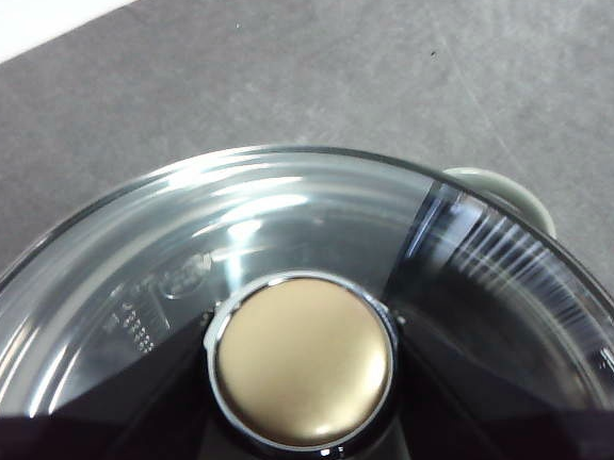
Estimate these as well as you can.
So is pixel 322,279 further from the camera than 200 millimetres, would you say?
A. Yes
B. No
B
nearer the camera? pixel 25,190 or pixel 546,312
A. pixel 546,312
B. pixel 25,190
A
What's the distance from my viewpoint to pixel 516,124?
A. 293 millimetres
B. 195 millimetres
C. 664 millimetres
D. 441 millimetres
D
